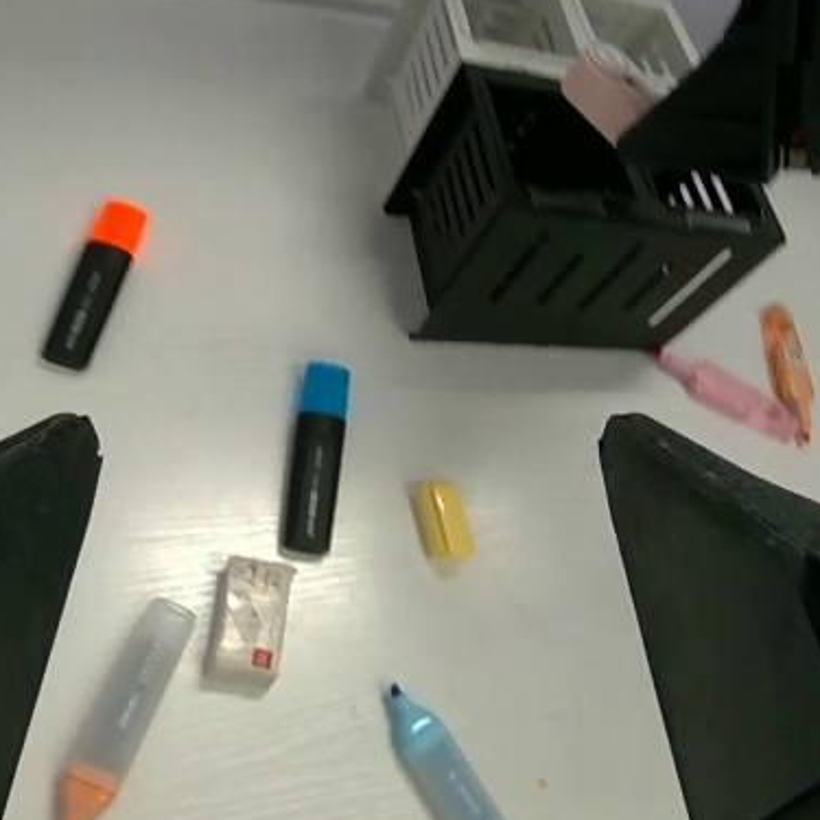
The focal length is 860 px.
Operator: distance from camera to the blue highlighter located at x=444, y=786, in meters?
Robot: about 0.38 meters
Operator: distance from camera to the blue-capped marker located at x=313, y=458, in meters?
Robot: about 0.44 meters
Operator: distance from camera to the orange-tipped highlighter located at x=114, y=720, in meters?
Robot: about 0.35 meters
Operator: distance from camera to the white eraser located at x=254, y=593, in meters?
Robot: about 0.39 meters
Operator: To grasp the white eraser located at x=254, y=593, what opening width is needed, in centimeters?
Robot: about 3 centimeters
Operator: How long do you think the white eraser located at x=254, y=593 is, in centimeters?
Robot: about 6 centimeters
